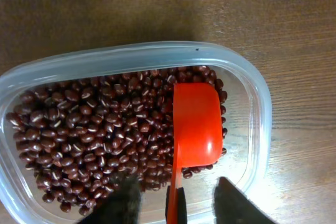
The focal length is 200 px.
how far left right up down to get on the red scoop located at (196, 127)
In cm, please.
1.0 centimeters to the right, 1.4 centimeters up.
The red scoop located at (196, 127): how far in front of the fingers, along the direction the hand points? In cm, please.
About 3.1 centimeters.
